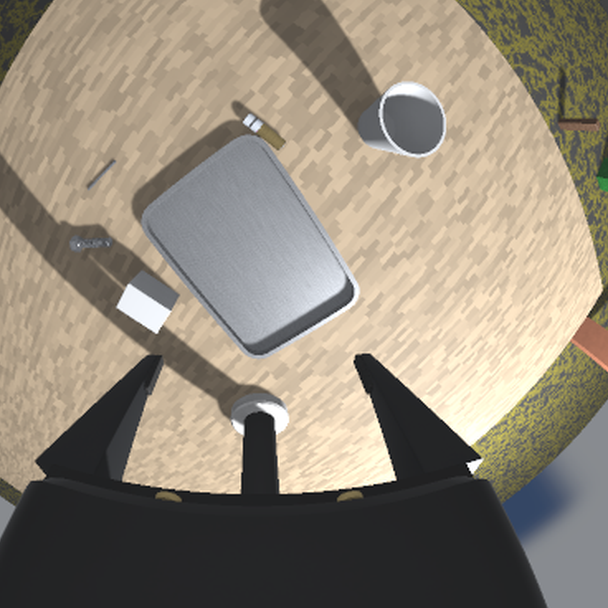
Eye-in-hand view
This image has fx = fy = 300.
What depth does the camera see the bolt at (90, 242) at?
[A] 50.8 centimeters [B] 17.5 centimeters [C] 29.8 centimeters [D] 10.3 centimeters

C

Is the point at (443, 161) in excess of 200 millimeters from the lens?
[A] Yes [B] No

A

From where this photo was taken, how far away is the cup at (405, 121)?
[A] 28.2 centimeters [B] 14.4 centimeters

A

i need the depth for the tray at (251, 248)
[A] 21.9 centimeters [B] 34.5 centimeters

B

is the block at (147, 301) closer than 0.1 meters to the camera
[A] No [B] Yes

A

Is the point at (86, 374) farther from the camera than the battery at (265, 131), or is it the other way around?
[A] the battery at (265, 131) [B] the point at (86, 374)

B

